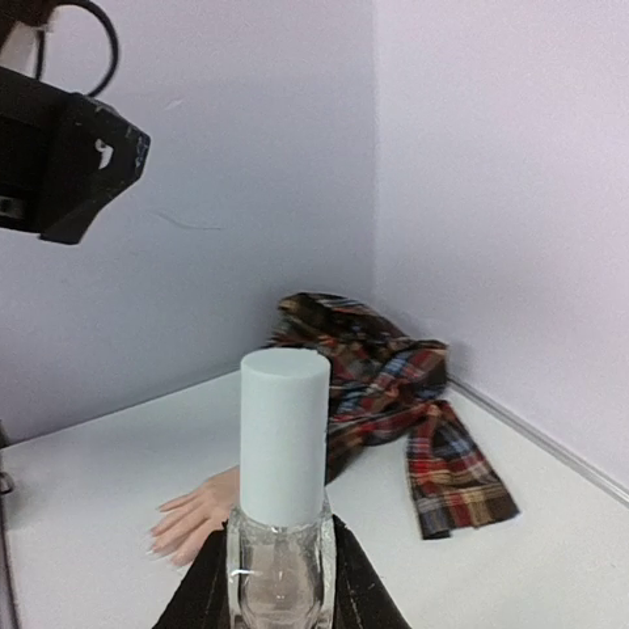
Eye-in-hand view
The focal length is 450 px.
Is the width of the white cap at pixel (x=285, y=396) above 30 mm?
nope

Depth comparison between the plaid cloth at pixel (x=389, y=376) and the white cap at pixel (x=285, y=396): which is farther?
the plaid cloth

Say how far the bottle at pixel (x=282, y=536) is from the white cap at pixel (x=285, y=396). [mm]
28 mm

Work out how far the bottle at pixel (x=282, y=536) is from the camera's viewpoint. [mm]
78 mm

